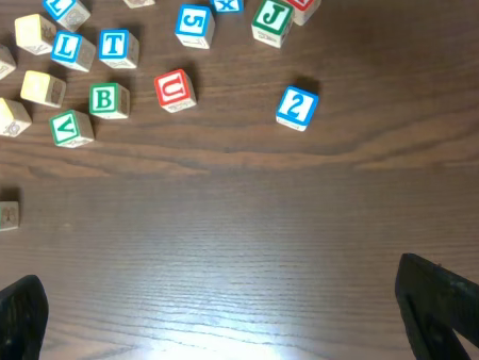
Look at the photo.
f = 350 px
> How far to go forward till I'm level with the yellow cube at pixel (6, 118)? Report lengths in metres.
0.280
> With a tolerance of 0.02 meters, is the gripper pointed at the red-framed cube at pixel (172, 83)? (Y/N)
N
> Tell me how far the end effector's fingertips are from the yellow block at pixel (37, 79). Report lengths in metres.
0.343
